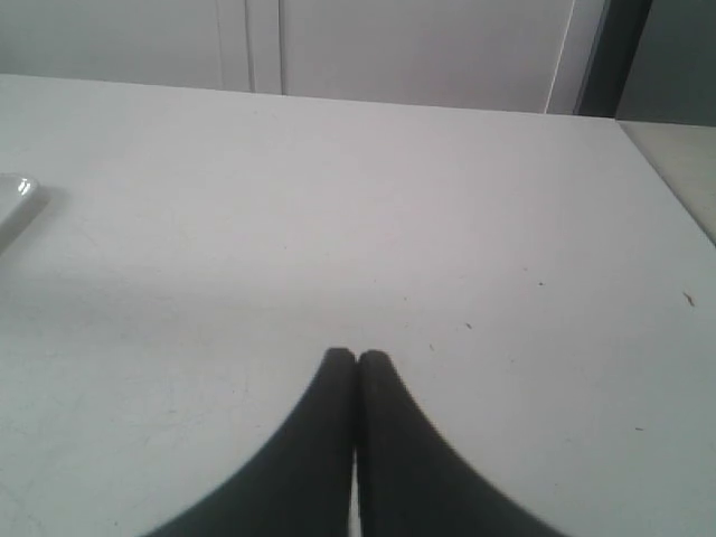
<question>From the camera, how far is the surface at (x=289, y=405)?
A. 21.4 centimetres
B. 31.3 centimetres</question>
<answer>B</answer>
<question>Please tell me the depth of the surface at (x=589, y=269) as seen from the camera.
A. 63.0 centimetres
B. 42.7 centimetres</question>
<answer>B</answer>
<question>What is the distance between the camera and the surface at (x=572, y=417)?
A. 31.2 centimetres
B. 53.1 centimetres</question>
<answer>A</answer>
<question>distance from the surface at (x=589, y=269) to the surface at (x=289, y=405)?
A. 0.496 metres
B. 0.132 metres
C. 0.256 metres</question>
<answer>C</answer>
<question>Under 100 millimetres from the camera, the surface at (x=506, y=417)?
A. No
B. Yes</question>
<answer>A</answer>
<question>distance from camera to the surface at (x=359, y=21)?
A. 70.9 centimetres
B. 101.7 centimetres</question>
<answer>B</answer>
